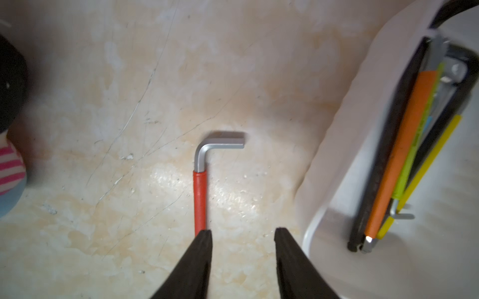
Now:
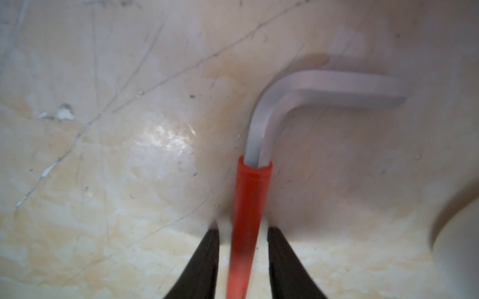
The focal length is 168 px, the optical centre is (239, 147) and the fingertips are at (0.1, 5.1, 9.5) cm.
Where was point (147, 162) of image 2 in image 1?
[159, 174]
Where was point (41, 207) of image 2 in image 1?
[109, 200]
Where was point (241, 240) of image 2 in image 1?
[197, 213]
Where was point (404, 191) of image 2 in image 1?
[271, 183]
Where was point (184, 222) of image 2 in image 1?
[173, 205]
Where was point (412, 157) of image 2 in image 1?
[266, 167]
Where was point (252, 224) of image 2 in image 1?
[201, 202]
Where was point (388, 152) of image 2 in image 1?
[256, 165]
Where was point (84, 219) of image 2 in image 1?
[127, 206]
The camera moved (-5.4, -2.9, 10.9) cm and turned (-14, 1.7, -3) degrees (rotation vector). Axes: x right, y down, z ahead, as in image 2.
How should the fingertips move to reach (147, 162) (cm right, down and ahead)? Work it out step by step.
In image 1: (159, 174)
Lens distortion: small, but non-square pixels can throw off triangulation
Depth by eye ≈ 7.7 cm
Right of the camera = (x - centre x) * depth / focal length = (147 - 239) * 7.7 / 168 = -4.2 cm
Down from the camera = (y - centre y) * depth / focal length = (162 - 147) * 7.7 / 168 = 0.7 cm
From the fingertips = (right, down, depth) - fingertips = (-4.2, 0.7, 7.7) - (0.1, 5.1, 9.5) = (-4.3, -4.4, -1.8) cm
Would the fingertips close on that exact spot? no
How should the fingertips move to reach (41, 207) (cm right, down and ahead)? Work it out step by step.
In image 1: (109, 200)
Lens distortion: small
With the camera's turn undone = (109, 200) rotated by (14, -1.7, 3) degrees = (105, 151)
Disparity in x = 105 - 41 = 64 px
Pixels from centre = 105 - 239 = -134 px
Depth = (focal length * move right - pixels from centre * move ahead) / disparity = (168 * (-5.4) - (-134) * 10.9) / 64 = (-907.2 - (-1460.6)) / 64 = 553.4 / 64 = 8.6 cm
Right of the camera ≈ -10.2 cm
Down from the camera ≈ 2.9 cm
From the fingertips = (right, down, depth) - fingertips = (-10.2, 2.9, 8.6) - (0.1, 5.1, 9.5) = (-10.3, -2.2, -0.9) cm
Would the fingertips close on that exact spot? no
